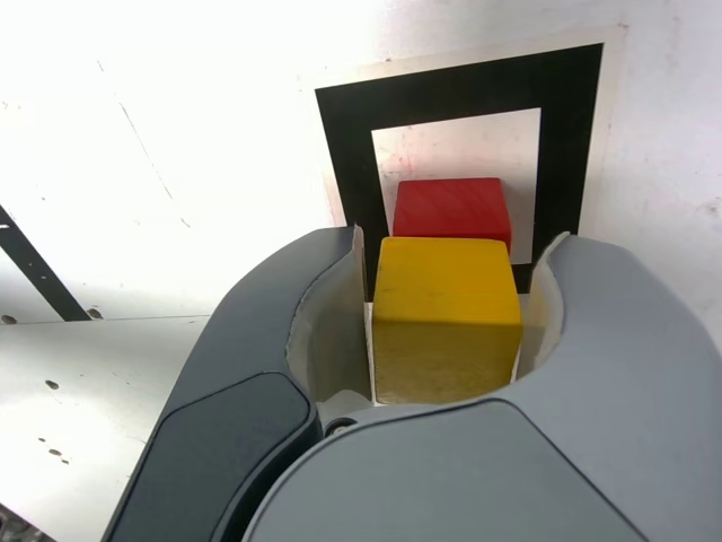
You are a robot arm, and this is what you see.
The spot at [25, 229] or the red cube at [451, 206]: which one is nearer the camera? red cube at [451, 206]
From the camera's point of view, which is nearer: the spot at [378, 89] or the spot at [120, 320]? spot at [378, 89]
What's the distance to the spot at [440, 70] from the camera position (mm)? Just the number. 152
